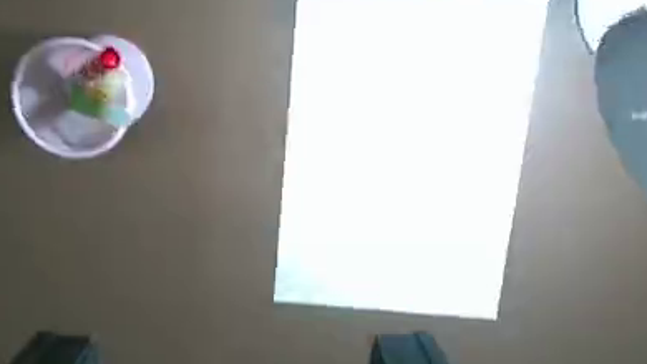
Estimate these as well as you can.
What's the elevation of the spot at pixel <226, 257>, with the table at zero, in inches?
0
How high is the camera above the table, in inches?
22
